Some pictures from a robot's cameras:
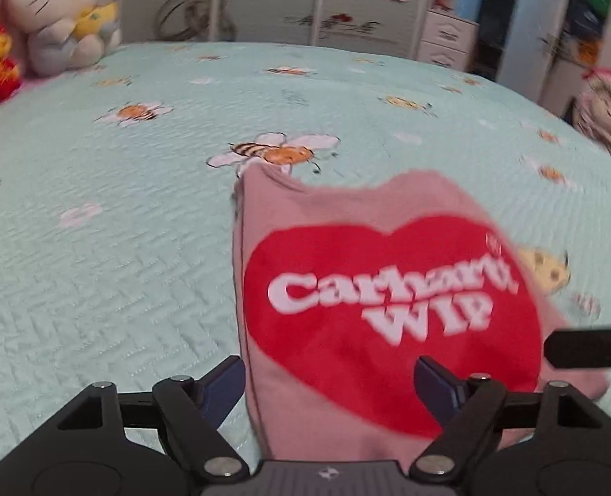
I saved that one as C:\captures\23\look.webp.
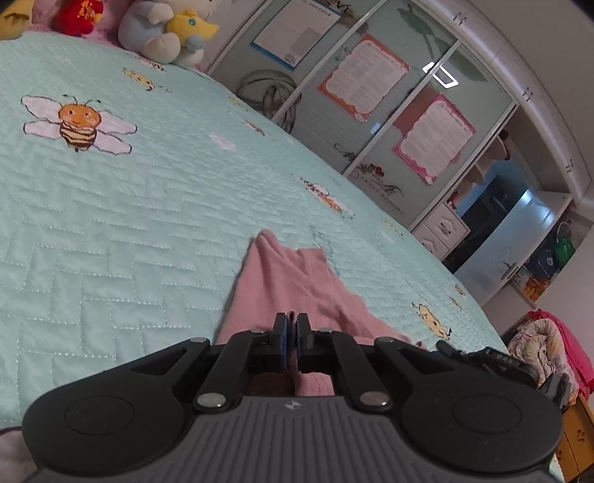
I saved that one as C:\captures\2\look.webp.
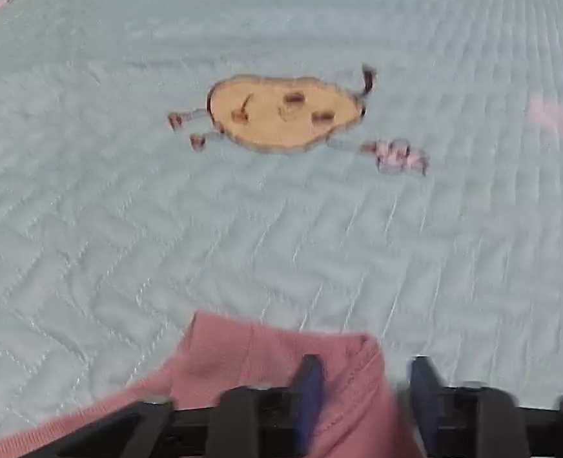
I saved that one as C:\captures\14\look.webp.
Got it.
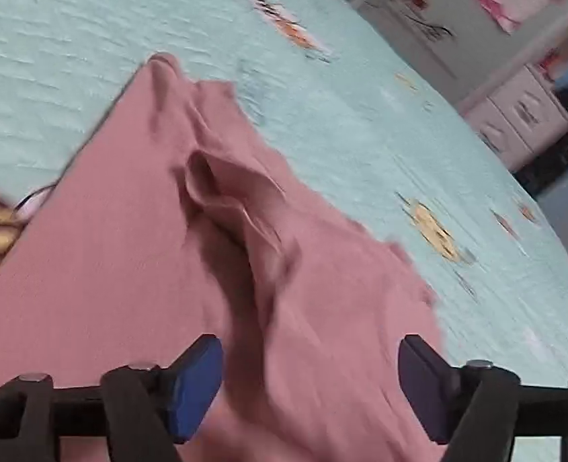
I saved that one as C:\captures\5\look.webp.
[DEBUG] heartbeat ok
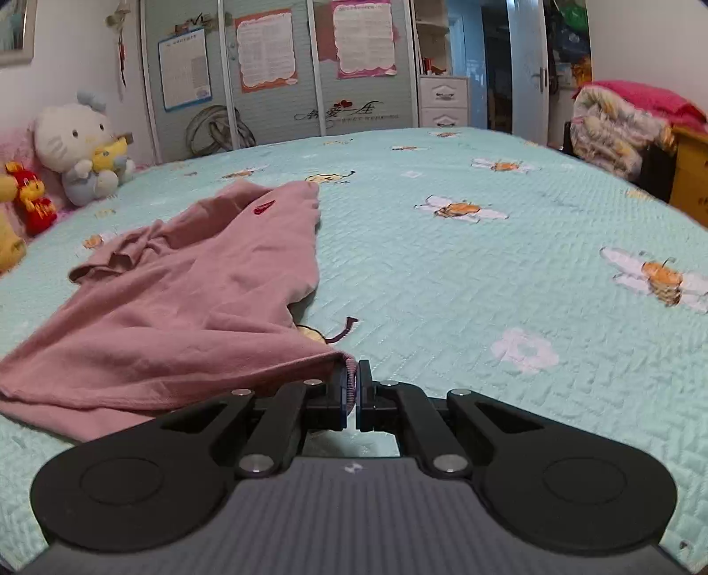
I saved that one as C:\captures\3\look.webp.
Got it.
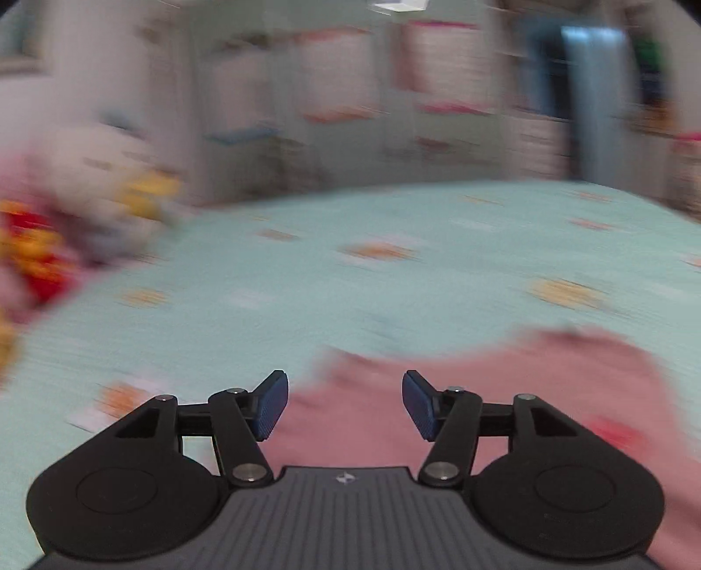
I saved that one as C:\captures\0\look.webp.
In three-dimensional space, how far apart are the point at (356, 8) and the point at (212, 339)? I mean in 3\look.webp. Around 259.4 centimeters, point to point.
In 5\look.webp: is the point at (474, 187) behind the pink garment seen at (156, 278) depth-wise yes
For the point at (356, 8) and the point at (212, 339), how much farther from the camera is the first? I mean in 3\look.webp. Close to 157.8 centimeters.
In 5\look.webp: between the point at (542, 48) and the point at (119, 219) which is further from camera That would be the point at (542, 48).
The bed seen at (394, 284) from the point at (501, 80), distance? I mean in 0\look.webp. It's about 201.3 centimeters.
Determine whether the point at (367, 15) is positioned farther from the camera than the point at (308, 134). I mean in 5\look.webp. yes
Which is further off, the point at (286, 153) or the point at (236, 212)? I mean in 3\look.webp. The point at (286, 153), it's more distant.
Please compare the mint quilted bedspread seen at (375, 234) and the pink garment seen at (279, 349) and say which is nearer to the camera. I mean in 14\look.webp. Pretty sure it's the pink garment.
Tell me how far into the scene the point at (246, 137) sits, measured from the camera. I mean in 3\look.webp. Depth: 227.7 centimeters.
